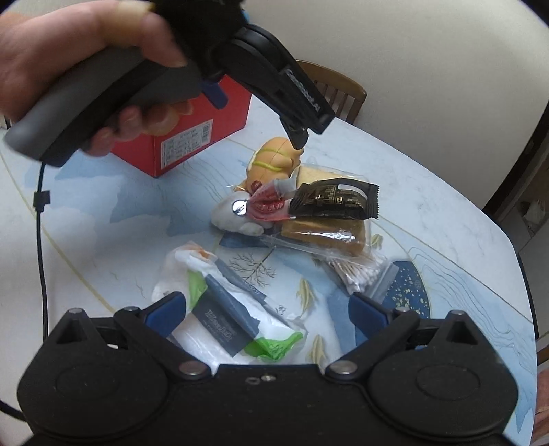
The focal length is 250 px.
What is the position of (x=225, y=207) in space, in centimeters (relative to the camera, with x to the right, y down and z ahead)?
(-4.1, -2.7, 24.2)

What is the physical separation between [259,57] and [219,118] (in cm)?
24.0

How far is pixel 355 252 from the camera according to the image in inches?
9.17

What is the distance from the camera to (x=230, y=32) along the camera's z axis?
0.348 feet

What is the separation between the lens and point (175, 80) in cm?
13.1

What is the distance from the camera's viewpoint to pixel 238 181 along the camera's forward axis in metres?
0.31

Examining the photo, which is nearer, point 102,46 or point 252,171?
point 102,46

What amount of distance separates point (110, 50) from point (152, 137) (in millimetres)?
159

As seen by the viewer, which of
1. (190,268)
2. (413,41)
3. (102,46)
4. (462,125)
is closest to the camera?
(102,46)

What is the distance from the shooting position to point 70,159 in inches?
10.87

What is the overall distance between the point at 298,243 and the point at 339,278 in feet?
0.18

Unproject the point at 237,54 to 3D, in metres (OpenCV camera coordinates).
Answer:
(-0.018, -0.101, 0.117)

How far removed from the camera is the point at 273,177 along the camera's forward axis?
0.826 feet

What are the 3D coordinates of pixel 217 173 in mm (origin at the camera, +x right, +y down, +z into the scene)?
(-66, -78, 316)

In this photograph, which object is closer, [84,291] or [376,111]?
[84,291]

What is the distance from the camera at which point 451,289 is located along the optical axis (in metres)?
0.27

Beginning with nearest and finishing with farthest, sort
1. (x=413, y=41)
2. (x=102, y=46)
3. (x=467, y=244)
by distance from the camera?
(x=102, y=46) < (x=467, y=244) < (x=413, y=41)

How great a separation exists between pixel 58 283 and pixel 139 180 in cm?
15.6

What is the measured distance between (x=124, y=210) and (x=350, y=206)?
22.6cm

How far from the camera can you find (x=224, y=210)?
0.24m

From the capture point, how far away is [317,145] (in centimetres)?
43.2

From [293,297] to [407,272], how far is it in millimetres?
155
